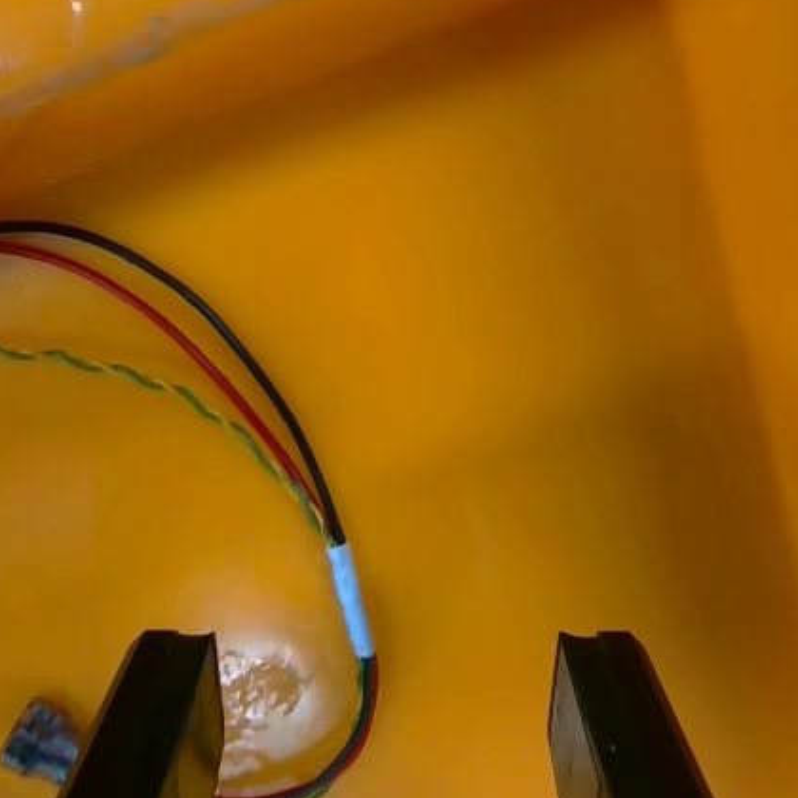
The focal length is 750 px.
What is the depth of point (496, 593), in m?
0.146
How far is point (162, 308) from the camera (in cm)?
13.0
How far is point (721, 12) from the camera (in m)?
0.109
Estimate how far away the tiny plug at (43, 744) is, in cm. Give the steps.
Real span ≈ 1.4 cm
Edge pixels: (28, 775), (61, 710)
Apparent span = sqrt((61 - 28)^2 + (775 - 710)^2) = 73 px
Depth = focal length * real span / apparent span = 750 * 1.4 / 73 = 14.4 cm
